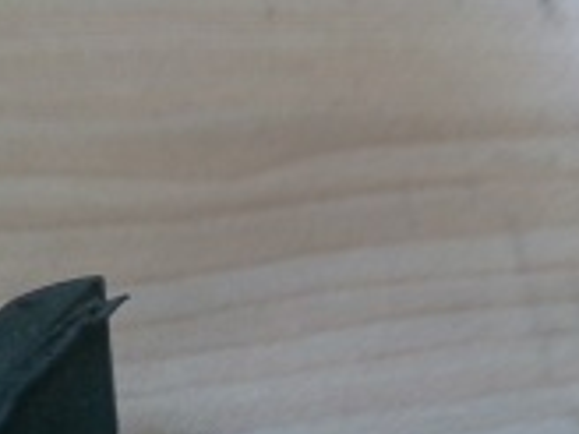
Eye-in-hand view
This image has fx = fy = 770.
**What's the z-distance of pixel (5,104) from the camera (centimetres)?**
About 15.2 cm.

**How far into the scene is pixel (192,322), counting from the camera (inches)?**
About 5.0 in.

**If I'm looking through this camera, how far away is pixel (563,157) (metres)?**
About 0.146 m.

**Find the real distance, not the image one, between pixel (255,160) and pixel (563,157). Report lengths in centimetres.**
About 5.9 cm.

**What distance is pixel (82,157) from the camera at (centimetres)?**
About 14.5 cm.

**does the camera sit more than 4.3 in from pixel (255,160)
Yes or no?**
Yes.

